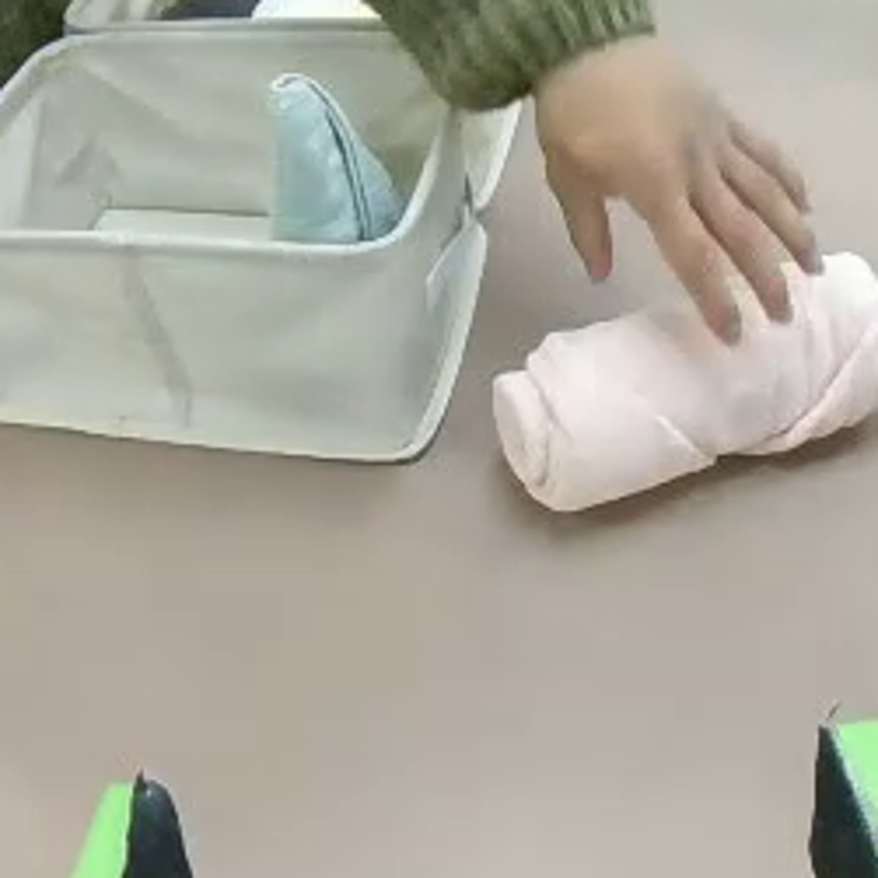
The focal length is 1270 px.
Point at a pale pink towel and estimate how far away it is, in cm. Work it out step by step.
Location: (620, 407)
Endpoints: (676, 304), (719, 456)
Apparent span = sqrt((719 - 676)**2 + (456 - 304)**2) = 158 px
Physical span ~ 7.9 cm
Distance = focal length * physical span / apparent span = 1270 * 7.9 / 158 = 63.5 cm
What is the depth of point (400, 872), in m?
0.511
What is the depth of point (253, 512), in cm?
65.9
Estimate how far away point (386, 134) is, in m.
0.775
